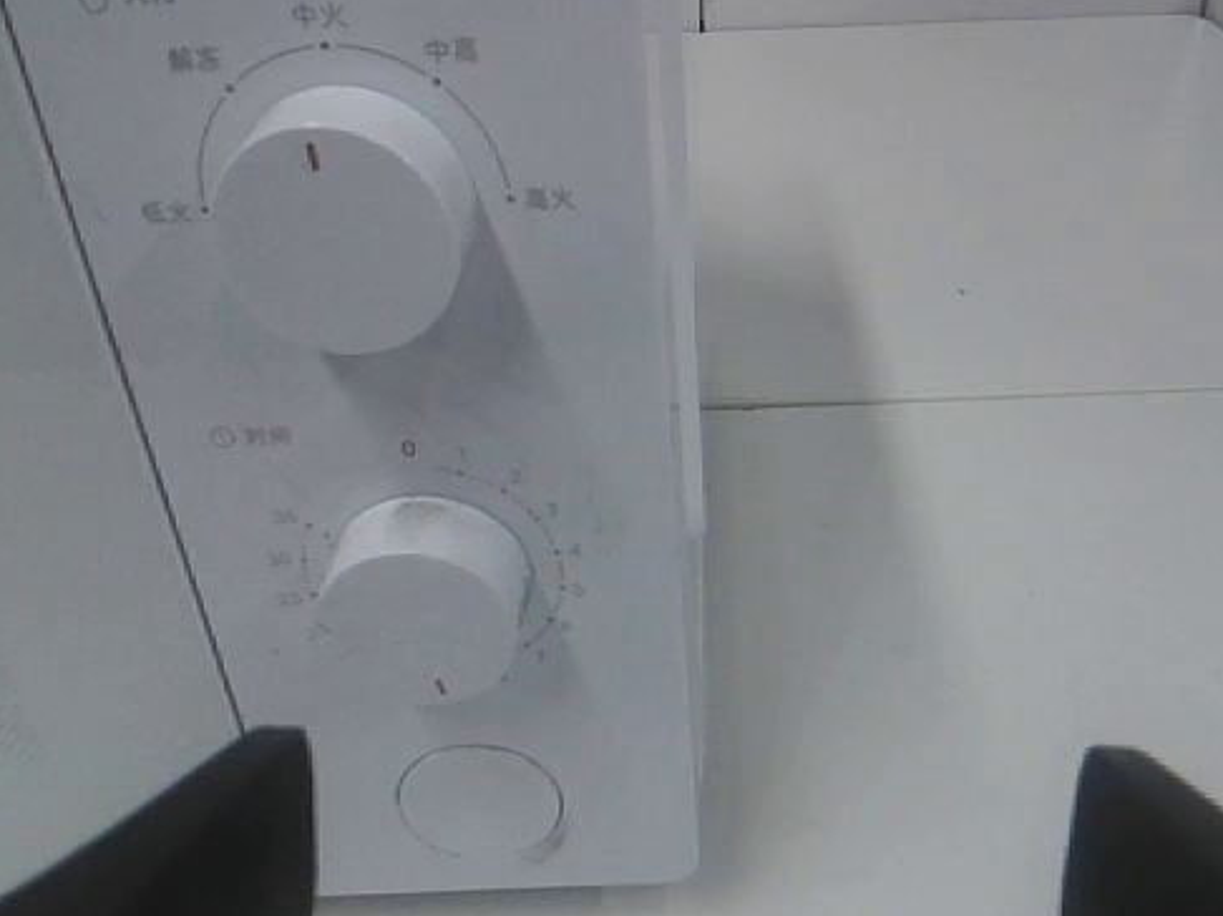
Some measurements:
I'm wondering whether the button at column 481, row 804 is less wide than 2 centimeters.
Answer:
no
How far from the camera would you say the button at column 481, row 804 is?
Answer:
It's roughly 0.273 meters from the lens.
